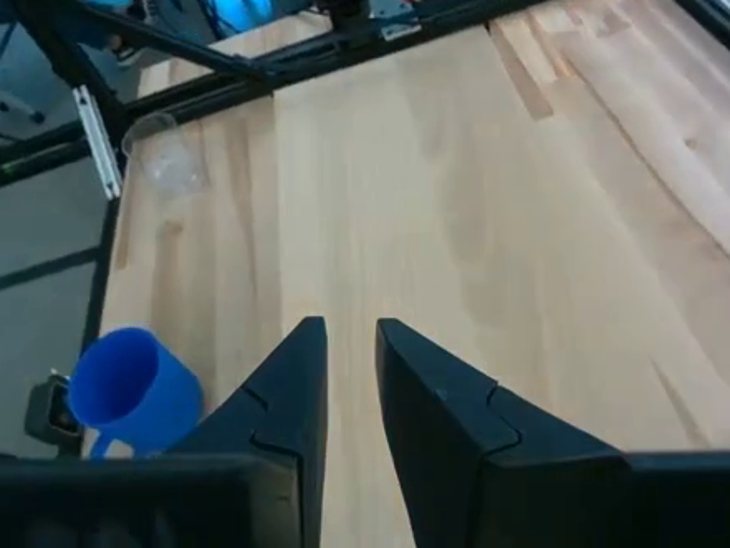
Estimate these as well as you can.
### gripper cam: up or down to line up with the blue mug @ 143,421?
Down, toward the blue mug @ 143,421.

### Estimate how far from the lens the blue mug @ 143,421 is. No need to be exact.
The depth is 0.43 m.

### Would you say the blue mug @ 143,421 is left or right of the gripper?
Left.

